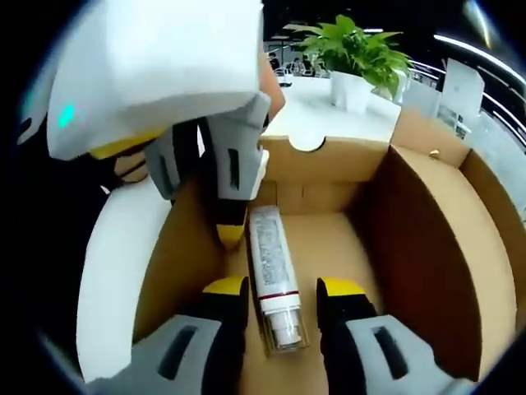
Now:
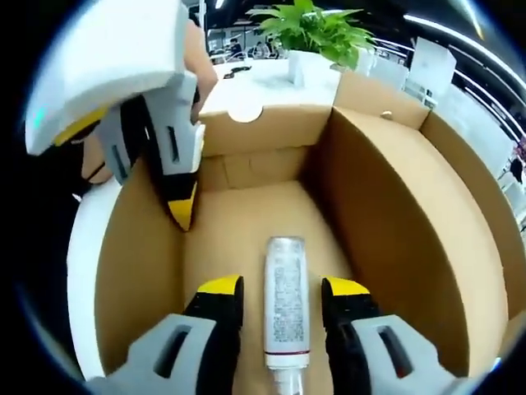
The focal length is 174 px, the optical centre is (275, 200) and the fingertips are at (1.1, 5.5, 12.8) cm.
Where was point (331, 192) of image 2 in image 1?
[378, 229]
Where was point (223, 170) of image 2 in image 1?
[274, 196]
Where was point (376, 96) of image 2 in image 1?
[427, 135]
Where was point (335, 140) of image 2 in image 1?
[388, 178]
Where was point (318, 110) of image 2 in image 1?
[377, 147]
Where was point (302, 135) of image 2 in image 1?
[358, 170]
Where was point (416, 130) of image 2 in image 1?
[457, 169]
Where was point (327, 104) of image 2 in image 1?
[385, 142]
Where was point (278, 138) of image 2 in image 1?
[334, 171]
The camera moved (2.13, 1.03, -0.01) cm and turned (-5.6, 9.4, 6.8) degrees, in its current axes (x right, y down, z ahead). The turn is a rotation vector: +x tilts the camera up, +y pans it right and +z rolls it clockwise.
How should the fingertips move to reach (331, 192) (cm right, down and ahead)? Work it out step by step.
In image 1: (378, 229)
Lens distortion: too large to triangulate
Estimated depth ~ 16.0 cm
Right of the camera ~ 5.4 cm
Down from the camera ~ -0.8 cm
From the fingertips = (right, down, depth) - fingertips = (5.4, -0.8, 16.0) - (1.1, 5.5, 12.8) = (4.3, -6.3, 3.2) cm
Would the fingertips close on that exact spot? no
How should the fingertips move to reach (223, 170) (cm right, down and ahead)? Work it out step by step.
In image 1: (274, 196)
Lens distortion: too large to triangulate
Estimated depth ~ 16.2 cm
Right of the camera ~ -5.1 cm
Down from the camera ~ -2.9 cm
From the fingertips = (right, down, depth) - fingertips = (-5.1, -2.9, 16.2) - (1.1, 5.5, 12.8) = (-6.2, -8.4, 3.4) cm
Would the fingertips close on that exact spot? no
